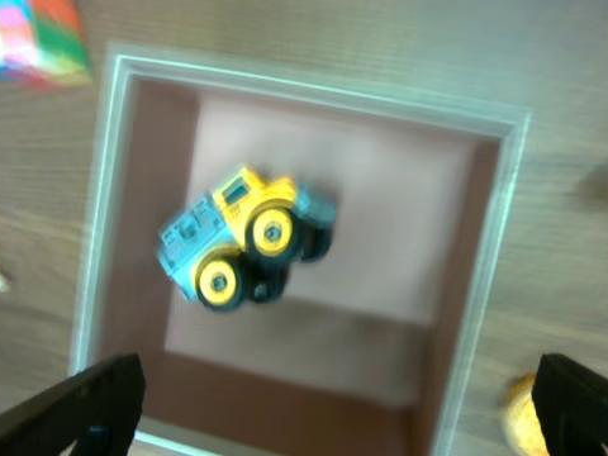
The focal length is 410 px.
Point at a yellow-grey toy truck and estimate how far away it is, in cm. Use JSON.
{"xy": [255, 227], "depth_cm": 23.1}
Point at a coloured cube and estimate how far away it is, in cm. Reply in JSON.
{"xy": [13, 37], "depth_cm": 25.1}
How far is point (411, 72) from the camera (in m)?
0.273
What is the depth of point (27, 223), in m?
0.317
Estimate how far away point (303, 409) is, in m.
0.266
